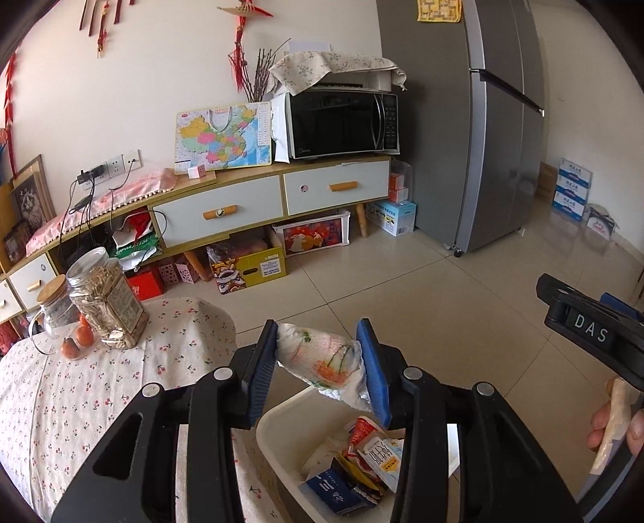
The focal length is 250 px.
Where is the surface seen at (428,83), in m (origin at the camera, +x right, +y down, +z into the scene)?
(0.481, -0.786, 0.773)

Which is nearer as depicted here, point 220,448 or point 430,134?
point 220,448

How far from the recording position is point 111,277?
0.28 metres

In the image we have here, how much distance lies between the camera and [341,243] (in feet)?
3.77

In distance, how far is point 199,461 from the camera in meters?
0.04

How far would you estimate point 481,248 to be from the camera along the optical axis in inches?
41.66

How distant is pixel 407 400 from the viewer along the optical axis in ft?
0.22

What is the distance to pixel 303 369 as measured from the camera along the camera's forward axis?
0.10 metres

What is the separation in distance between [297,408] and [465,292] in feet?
2.60

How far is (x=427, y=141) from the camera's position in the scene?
3.053 ft

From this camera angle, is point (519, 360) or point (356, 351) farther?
point (519, 360)

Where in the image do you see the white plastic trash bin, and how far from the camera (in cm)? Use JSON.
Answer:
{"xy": [281, 422], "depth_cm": 29.4}

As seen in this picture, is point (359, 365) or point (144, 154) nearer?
point (359, 365)

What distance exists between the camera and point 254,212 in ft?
2.89

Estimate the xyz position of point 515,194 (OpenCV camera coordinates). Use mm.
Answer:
(1032, -376, 946)

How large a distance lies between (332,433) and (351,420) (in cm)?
5.1

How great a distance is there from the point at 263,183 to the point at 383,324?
0.63 metres

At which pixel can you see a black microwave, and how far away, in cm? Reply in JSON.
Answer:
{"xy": [342, 121], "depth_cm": 78.7}

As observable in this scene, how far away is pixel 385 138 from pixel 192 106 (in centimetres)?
82.8
